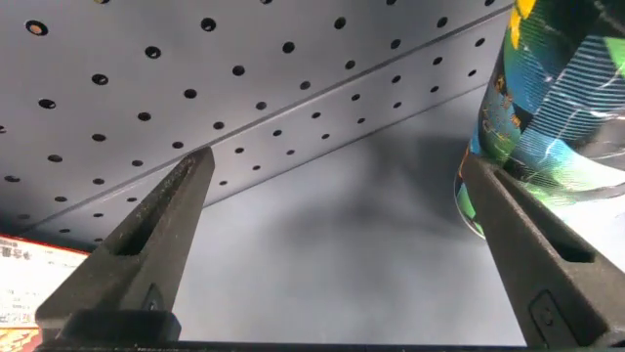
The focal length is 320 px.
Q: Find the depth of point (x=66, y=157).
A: In camera coordinates, point (x=66, y=157) has a depth of 0.155 m.
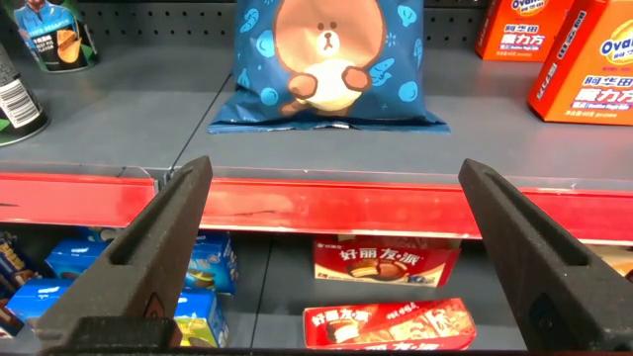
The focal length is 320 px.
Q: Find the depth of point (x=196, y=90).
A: In camera coordinates, point (x=196, y=90) has a depth of 0.364 m.
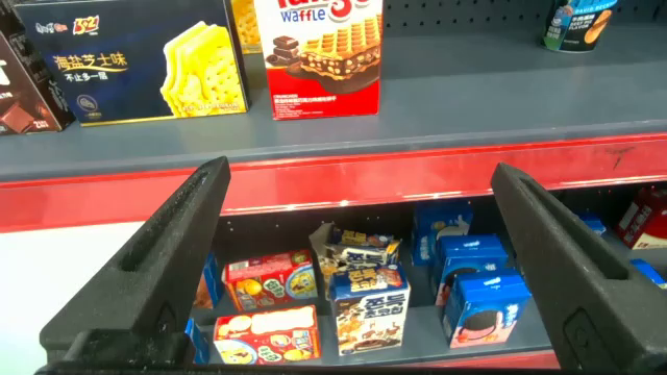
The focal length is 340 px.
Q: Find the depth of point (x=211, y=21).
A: In camera coordinates, point (x=211, y=21) has a depth of 0.276 m.
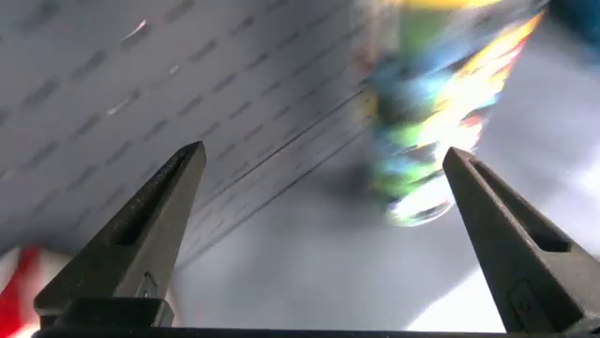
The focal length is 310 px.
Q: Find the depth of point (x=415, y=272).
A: In camera coordinates, point (x=415, y=272) has a depth of 0.239 m.
